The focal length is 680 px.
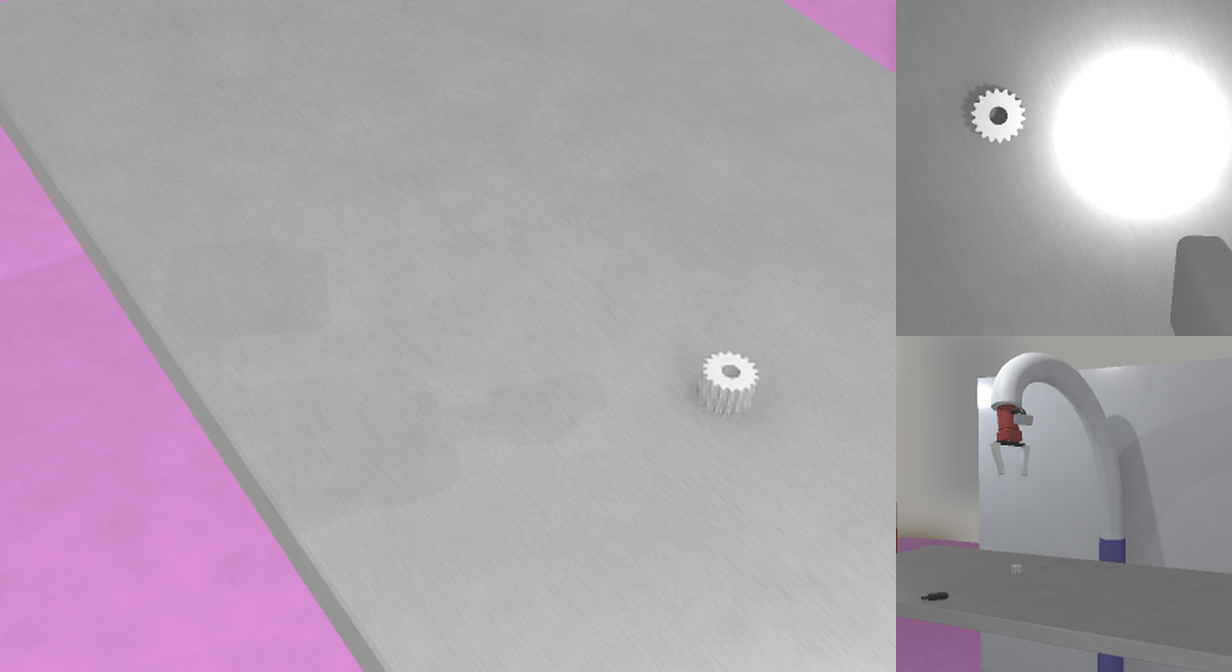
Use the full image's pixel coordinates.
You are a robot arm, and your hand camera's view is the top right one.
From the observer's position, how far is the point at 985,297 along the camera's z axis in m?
0.371

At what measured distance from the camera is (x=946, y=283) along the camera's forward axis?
0.368 metres

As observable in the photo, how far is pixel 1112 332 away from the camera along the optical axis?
382 millimetres

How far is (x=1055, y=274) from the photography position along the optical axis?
374mm

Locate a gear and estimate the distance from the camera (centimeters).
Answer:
(998, 127), 34.1 centimeters
